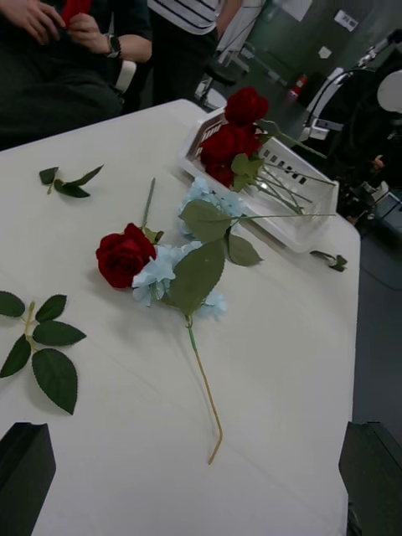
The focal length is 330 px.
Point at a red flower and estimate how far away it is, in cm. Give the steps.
Position in the image: (125, 253)
Endpoints: (101, 274), (147, 239)
Apparent size = √((147 − 101)² + (274 − 239)²) = 58 px
Physical size ≈ 8.0 cm
Distance from the camera = focal length × physical size / apparent size = 330 × 8.0 / 58 = 45.5 cm
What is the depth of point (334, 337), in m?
0.66
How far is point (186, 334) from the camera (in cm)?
48.5
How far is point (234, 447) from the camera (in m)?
0.41
